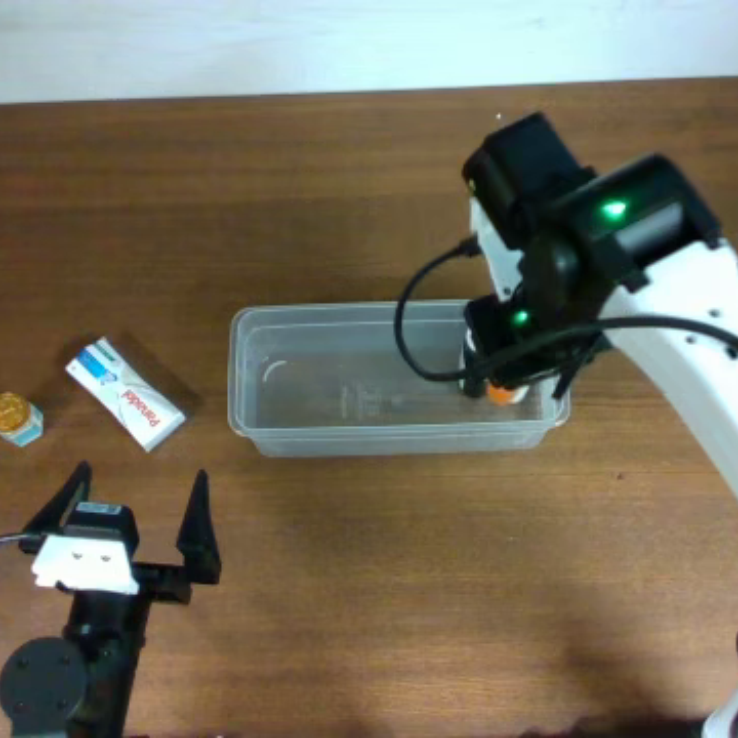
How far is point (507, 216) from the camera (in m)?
0.578
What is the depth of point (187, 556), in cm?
70.8
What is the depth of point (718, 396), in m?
0.455
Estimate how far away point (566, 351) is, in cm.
63.8
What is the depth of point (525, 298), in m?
0.615
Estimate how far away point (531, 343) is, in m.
0.636
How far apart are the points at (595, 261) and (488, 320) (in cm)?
18.4
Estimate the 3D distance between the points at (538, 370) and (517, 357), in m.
0.017
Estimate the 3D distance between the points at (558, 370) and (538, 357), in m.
0.020
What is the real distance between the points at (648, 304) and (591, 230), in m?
0.048
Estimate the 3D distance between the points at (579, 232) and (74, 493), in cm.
47.1
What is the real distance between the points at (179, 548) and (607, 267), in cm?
39.4
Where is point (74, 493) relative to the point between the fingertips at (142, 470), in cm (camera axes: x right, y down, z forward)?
-5.0, 1.6, -1.5
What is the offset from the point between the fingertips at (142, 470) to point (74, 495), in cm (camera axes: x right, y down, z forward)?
-5.0, 1.8, -1.4
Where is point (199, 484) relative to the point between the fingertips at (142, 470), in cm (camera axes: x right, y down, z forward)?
5.1, 0.9, -2.0
